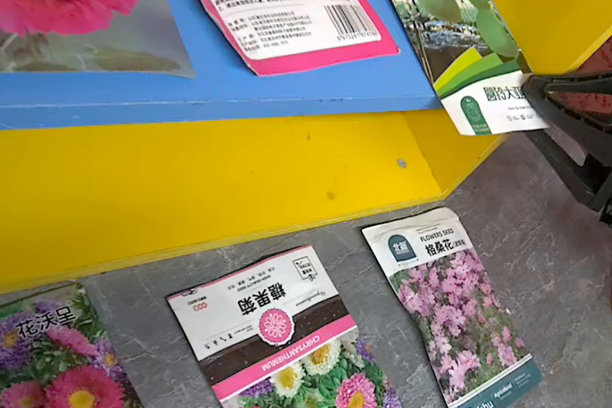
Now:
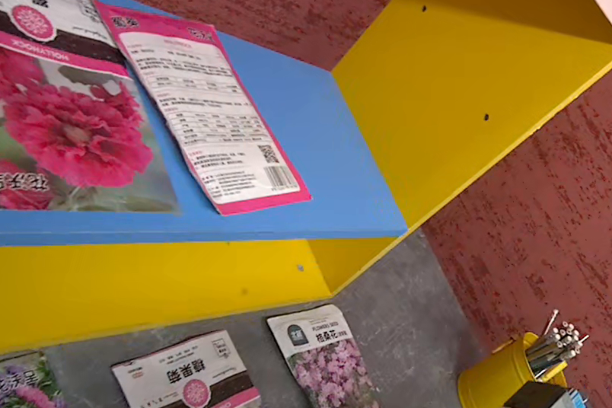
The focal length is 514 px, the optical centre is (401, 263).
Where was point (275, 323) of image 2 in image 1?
[373, 233]
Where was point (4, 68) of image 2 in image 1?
out of view
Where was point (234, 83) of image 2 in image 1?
out of view
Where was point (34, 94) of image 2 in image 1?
out of view
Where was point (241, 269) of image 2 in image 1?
[326, 168]
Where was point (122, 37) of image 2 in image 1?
out of view
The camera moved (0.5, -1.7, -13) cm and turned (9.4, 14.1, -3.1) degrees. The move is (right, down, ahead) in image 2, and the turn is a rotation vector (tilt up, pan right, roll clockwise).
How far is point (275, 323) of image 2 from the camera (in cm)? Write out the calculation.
Same point in image 1: (373, 233)
Lens distortion: small
With the camera's turn undone = (373, 233) rotated by (-9.4, -14.1, 3.1) degrees = (241, 313)
Parallax in x = 241 - 275 = -34 px
Pixels from centre = 241 - 401 = -160 px
Depth = (focal length · move right - pixels from centre · move ahead) / parallax = (514 · 0.5 - (-160) · (-13)) / (-34) = (257 - 2080) / (-34) = -1823 / (-34) = 53.6 cm
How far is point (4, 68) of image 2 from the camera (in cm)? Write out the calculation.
Same point in image 1: out of view, so can't triangulate
Depth by eye ≈ 28.6 cm
